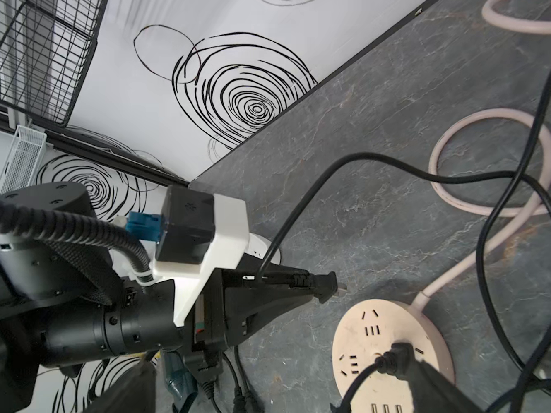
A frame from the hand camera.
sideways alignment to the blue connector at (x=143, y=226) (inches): left 3.0
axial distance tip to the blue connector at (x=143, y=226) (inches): 2.6
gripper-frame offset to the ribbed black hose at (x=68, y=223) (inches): left 3.5, up 1.4 and forward 1.5
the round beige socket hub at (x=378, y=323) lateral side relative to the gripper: right
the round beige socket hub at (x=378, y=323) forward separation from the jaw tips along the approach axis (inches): 5.4
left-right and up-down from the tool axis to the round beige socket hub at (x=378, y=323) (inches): right 3.6 and down 4.6
